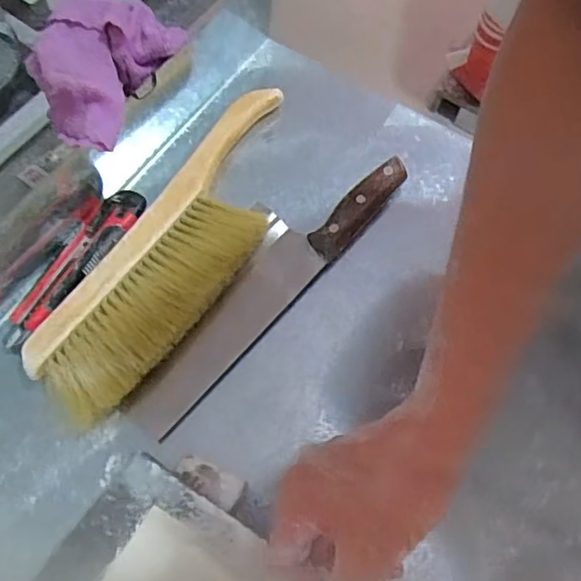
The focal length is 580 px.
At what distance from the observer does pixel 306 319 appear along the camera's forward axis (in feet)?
1.61

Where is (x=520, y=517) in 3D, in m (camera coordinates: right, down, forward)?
(0.172, 0.170, 0.432)

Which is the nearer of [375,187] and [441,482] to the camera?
[441,482]

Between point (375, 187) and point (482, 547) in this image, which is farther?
point (375, 187)

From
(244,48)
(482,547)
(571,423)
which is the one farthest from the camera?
(244,48)

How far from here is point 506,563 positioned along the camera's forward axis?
420 millimetres

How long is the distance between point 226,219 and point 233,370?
0.13m

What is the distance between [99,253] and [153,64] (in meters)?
0.16

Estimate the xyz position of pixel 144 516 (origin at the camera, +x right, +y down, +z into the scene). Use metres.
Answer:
(-0.095, 0.147, 0.379)

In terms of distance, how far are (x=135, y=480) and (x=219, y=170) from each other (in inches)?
11.25

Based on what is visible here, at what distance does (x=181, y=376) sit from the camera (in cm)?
46.1

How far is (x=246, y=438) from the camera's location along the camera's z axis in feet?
1.48

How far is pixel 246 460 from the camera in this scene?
0.45 meters

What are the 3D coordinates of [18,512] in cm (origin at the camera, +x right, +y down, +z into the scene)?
(-19.8, 16.1, 42.4)

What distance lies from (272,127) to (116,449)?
1.103 ft

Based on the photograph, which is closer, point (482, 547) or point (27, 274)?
point (482, 547)

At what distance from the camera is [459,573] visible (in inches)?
16.23

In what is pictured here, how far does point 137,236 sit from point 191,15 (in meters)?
1.73

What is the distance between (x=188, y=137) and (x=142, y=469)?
32.6 cm

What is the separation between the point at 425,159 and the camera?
575 mm

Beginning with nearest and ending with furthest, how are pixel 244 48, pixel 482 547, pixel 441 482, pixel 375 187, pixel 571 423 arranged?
pixel 441 482 < pixel 482 547 < pixel 571 423 < pixel 375 187 < pixel 244 48

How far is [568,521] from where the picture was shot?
1.421 ft

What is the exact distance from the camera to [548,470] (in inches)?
17.65
